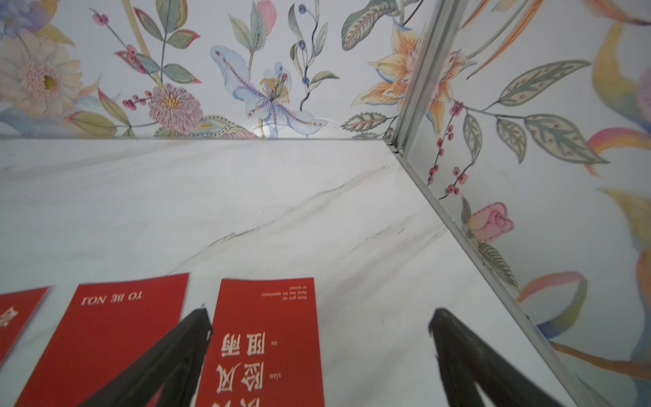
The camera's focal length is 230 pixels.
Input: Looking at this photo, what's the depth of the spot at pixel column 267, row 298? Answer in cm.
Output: 22.1 centimetres
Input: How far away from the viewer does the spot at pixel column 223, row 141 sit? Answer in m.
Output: 0.420 metres
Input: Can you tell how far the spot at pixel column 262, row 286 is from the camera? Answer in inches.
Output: 9.0 inches
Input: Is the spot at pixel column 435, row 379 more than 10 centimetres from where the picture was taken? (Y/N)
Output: Y
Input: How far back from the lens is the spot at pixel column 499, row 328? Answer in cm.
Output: 22.5 centimetres
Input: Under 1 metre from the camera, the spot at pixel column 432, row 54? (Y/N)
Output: Y
